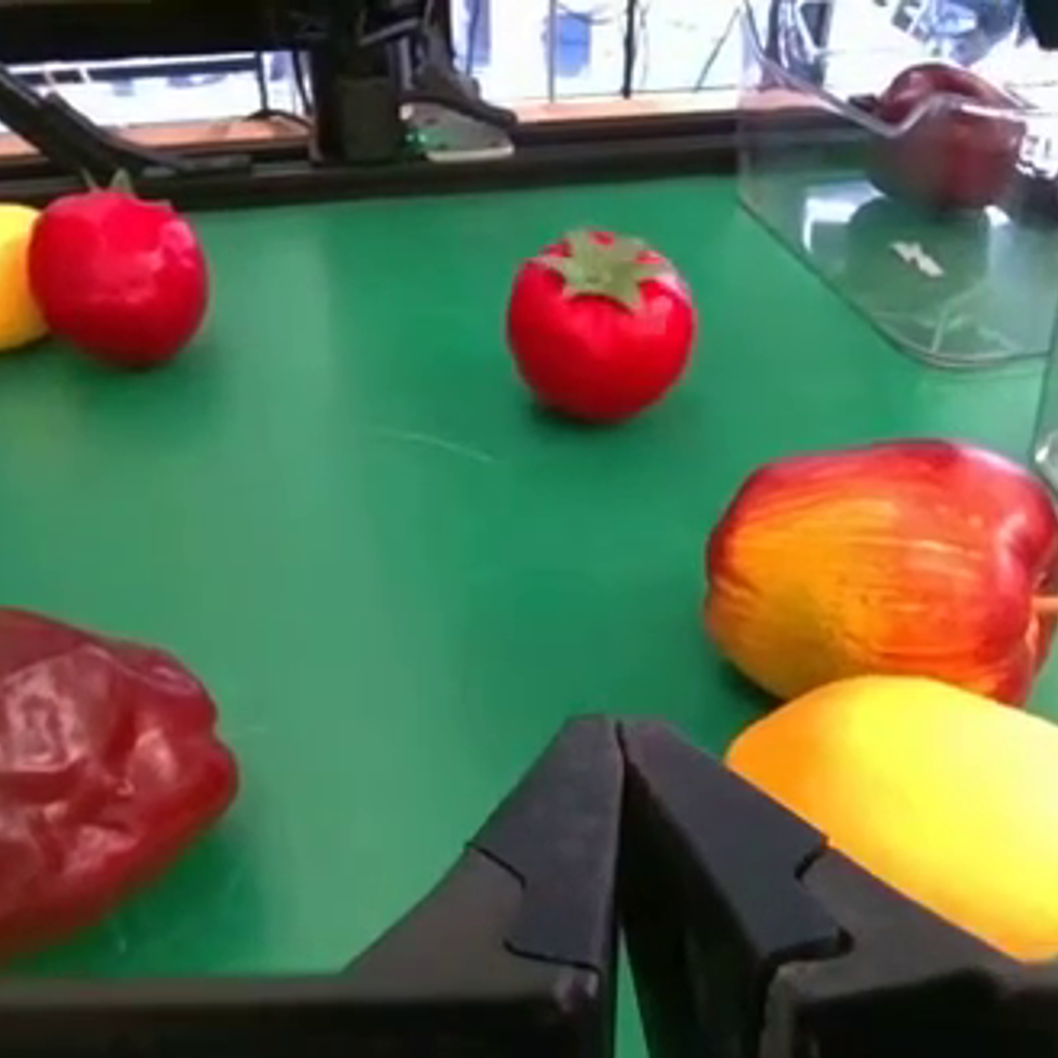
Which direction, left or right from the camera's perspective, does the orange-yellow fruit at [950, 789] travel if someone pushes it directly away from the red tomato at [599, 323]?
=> right
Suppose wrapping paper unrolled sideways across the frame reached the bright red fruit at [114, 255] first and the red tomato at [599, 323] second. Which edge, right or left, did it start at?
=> left
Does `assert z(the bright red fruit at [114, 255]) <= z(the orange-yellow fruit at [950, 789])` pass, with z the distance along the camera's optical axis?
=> no
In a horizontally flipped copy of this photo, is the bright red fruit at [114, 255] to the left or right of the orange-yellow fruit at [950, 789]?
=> right
